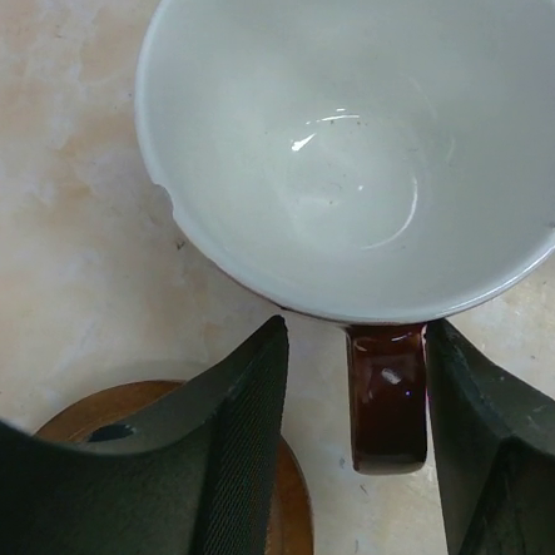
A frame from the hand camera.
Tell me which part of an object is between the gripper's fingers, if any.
The dark brown handle of the cup is between the gripper's fingers.
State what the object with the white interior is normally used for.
It is a cup, normally used for holding drinks.
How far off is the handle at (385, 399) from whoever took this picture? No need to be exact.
about 0.12 m
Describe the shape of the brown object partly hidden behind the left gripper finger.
It has a rounded, circular outline.
